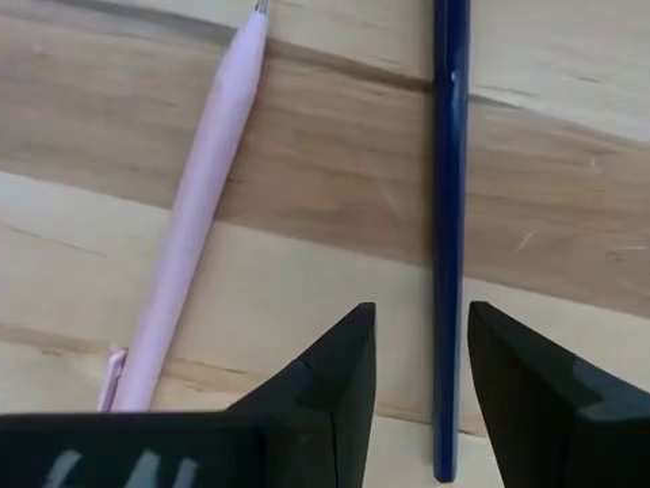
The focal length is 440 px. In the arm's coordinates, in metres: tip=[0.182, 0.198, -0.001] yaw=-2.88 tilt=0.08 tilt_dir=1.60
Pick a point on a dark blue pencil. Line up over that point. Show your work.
Dark blue pencil: pixel (446, 231)
Spot straight below the gripper: (425, 293)
Error right in the picture ≈ 0.004 m
Error up in the picture ≈ 0.020 m
Picture right, in the arm's axes = (cos(yaw), sin(yaw)) = (cos(-2.88), sin(-2.88)) = (-0.966, -0.259)
Picture up, in the arm's axes = (-sin(yaw), cos(yaw)) = (0.259, -0.966)
Move = error right × picture right + error up × picture up = 0.004 × (-0.966, -0.259) + 0.020 × (0.259, -0.966) = (0.001, -0.020) m
Goal = tip + move = (0.182, 0.198) + (0.001, -0.020) = (0.183, 0.178) m
Length of the move = √(0.001² + (-0.020)²) = 0.02002 m
Lined up to begin with (within 0.02 m)? 0.02002 ≥ 0.02, so no
